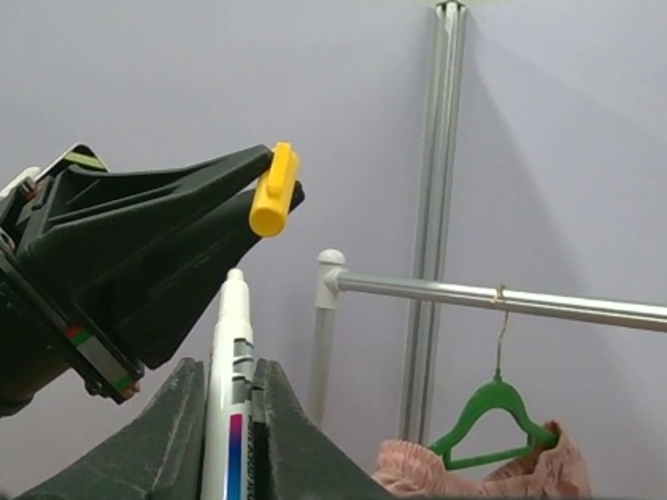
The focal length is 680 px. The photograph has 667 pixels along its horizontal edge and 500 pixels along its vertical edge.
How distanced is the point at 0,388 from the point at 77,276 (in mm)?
64

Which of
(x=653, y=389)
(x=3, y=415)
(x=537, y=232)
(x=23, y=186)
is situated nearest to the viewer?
(x=3, y=415)

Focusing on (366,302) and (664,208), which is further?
(366,302)

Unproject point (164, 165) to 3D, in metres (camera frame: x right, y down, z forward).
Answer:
(-0.182, -0.090, 0.723)

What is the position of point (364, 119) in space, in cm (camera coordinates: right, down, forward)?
(3.8, -16.9, 91.5)

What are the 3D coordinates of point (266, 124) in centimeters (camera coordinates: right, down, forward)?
(-8.2, -14.7, 81.2)

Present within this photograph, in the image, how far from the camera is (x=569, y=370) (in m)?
0.818

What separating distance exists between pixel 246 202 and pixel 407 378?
78.6 cm

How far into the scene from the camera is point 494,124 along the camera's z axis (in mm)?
945

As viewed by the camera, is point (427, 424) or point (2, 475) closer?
point (2, 475)

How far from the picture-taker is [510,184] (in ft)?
3.010

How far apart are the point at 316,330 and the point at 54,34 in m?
0.405

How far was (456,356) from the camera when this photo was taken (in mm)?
940

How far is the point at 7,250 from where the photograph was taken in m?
0.209

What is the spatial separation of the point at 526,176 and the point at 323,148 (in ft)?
0.853

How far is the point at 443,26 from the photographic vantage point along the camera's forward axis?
996 millimetres

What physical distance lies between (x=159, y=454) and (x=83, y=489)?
0.016 metres

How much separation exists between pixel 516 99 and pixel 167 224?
0.787m

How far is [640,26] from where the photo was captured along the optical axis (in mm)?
807

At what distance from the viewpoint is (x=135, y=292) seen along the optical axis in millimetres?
222

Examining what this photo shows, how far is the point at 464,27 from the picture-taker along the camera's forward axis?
1000mm

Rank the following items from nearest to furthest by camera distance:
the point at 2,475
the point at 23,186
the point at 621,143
the point at 23,186 → the point at 2,475 → the point at 621,143
